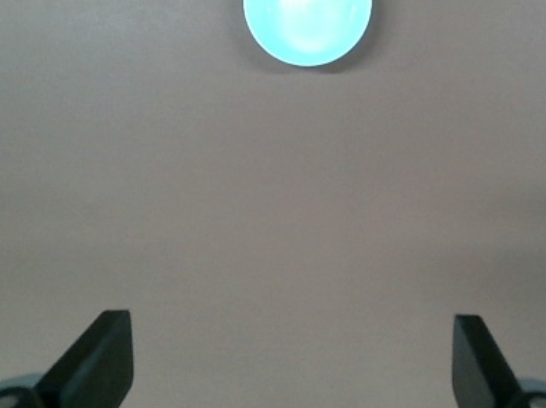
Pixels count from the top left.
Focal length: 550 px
Question: how far in front of the tool tip is the blue bowl at <307, 2>, along the approach
Answer: 40.1cm

Question: In the gripper's own frame, where vertically is the blue bowl at <307, 2> compared with the gripper's line of pointing?
Answer: up: 14.0cm

